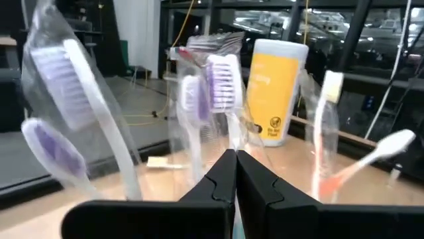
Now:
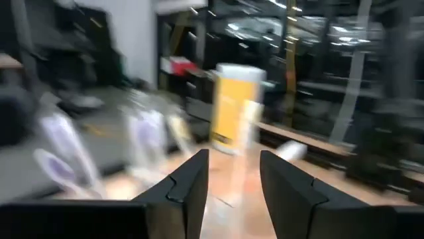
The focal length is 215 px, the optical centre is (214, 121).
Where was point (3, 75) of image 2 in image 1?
[2, 55]
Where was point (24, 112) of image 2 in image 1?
[23, 96]
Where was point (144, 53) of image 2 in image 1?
[148, 41]
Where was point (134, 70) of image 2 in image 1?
[137, 60]
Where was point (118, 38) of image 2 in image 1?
[122, 25]
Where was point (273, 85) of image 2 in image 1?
hidden
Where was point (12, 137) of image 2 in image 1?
[10, 121]
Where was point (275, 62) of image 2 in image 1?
hidden
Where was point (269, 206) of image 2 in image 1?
on the gripper
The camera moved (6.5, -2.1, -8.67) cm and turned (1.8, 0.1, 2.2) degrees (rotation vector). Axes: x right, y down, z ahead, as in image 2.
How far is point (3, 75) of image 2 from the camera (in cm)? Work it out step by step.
In image 1: (2, 55)
Lens distortion: small
Without the rotation = (2, 55) rotated by (-1.8, -0.1, -2.2) degrees = (1, 70)
Parallax in y = 70 - 75 = -5 px, too small to triangulate
Estimated depth ≈ 219.1 cm
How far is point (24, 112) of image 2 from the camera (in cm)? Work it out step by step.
In image 1: (23, 96)
Lens distortion: small
Without the rotation = (23, 96) rotated by (-1.8, -0.1, -2.2) degrees = (22, 110)
Parallax in x = 22 - 24 = -2 px, too small to triangulate
Estimated depth ≈ 223.8 cm
